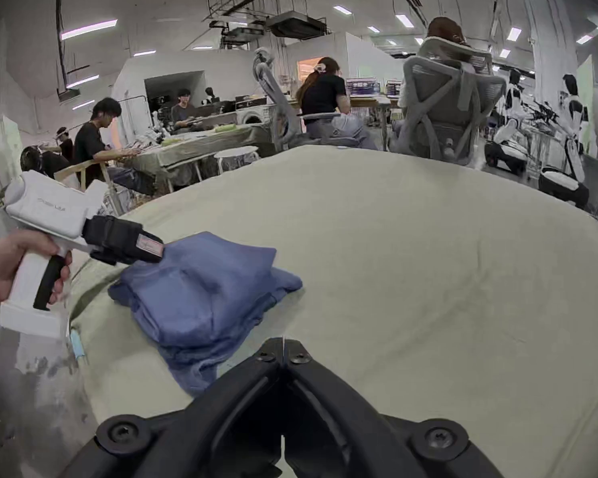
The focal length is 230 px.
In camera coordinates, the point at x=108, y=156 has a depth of 134.6 centimetres.
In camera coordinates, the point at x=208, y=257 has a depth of 26.1 centimetres.
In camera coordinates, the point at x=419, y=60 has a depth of 65.9 centimetres.
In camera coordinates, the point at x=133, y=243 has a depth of 23.5 centimetres.
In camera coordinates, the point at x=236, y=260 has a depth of 25.7 centimetres.
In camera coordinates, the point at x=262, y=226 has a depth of 43.5 centimetres.
